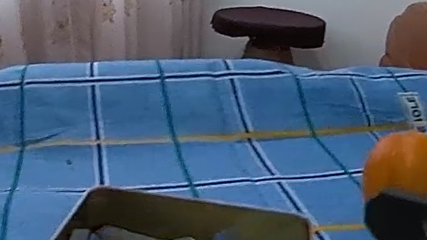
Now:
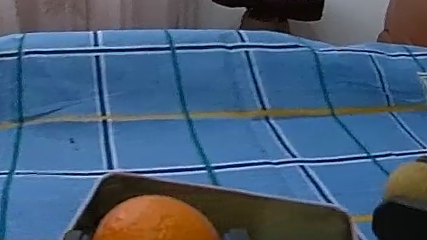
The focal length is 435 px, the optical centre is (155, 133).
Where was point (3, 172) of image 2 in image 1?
[5, 189]
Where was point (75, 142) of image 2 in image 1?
[72, 163]
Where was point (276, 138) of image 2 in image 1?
[257, 158]
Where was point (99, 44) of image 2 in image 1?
[94, 74]
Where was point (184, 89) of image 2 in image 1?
[172, 114]
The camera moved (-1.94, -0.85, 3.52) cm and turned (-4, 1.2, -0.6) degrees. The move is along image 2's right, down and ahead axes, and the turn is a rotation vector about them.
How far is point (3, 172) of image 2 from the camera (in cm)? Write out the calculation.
In image 1: (5, 189)
Lens distortion: too large to triangulate
Estimated depth: about 32.7 cm
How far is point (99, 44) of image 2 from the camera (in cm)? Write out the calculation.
In image 1: (94, 74)
Lens distortion: small
With the camera's turn undone = (94, 74) rotated by (4, -1.2, 0.6) degrees = (85, 42)
Disparity in x = 85 - 99 = -14 px
Pixels from centre = 85 - 155 = -70 px
Depth = (focal length * move right - pixels from centre * move ahead) / disparity = (435 * (-1.94) - (-70) * 3.52) / (-14) = (-843.9 - (-246.4)) / (-14) = -597.5 / (-14) = 42.7 cm
